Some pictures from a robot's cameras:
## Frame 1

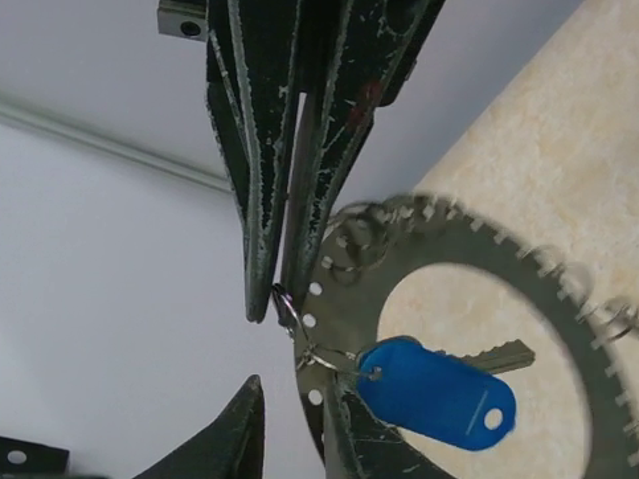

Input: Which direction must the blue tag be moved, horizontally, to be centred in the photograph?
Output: left
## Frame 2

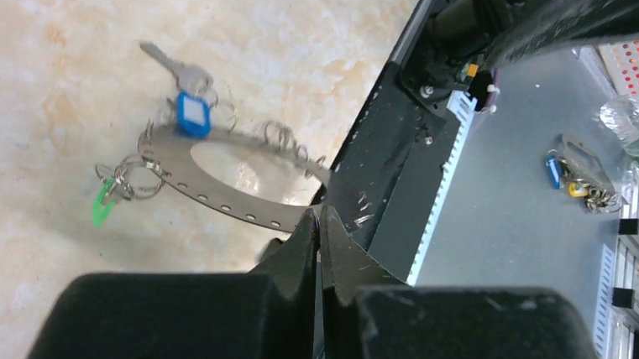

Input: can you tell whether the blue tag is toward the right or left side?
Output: left
